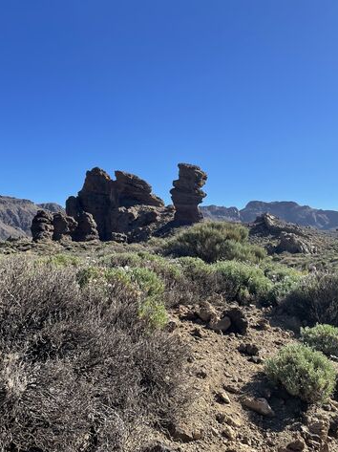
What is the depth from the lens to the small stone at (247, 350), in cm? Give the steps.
Edges: (237, 349), (259, 349)
Real size across the view ≈ 32.0 cm
Size in pixels = 259 − 237 = 22 px
Focal length ≈ 360 px
Distance from the camera = focal length × real size ÷ size in pixels = 360 × 32.0 ÷ 22 = 523.6 cm
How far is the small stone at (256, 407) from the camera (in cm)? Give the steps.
Edges: (242, 399), (274, 413)
Real size across the view ≈ 37.2 cm
Size in pixels = √((274 − 242)² + (413 − 399)²) = 35 px
Distance from the camera = focal length × real size ÷ size in pixels = 360 × 37.2 ÷ 35 = 382.6 cm
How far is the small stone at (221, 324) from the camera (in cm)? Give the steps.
Edges: (208, 324), (230, 324)
Real size across the view ≈ 35.7 cm
Size in pixels = 230 − 208 = 22 px
Distance from the camera = focal length × real size ÷ size in pixels = 360 × 35.7 ÷ 22 = 584.2 cm
